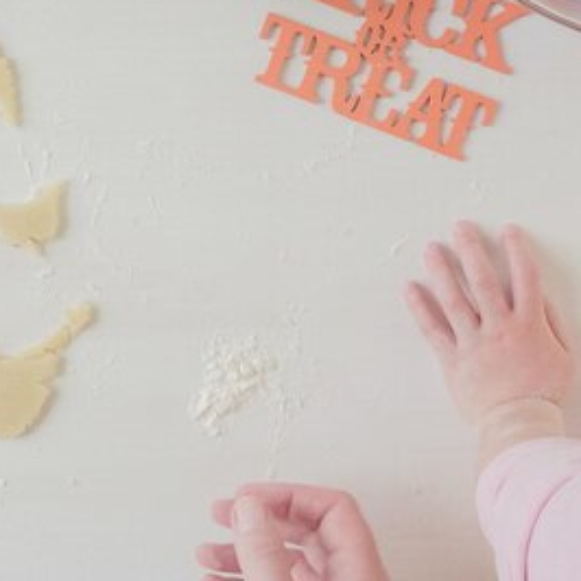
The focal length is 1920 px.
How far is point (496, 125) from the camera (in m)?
1.061
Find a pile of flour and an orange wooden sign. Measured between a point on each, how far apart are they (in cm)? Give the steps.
Pile of flour: at (228, 381), depth ≈ 105.5 cm
Orange wooden sign: at (387, 42), depth ≈ 106.8 cm
Offset across the image ≈ 20.7 cm
Depth offset = 106.8 - 105.5 = 1.3 cm
Distance = √(offset across the image² + depth offset²) = √(20.7² + 1.3²) = 20.7 cm
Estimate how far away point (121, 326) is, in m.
1.066
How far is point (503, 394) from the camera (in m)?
1.026
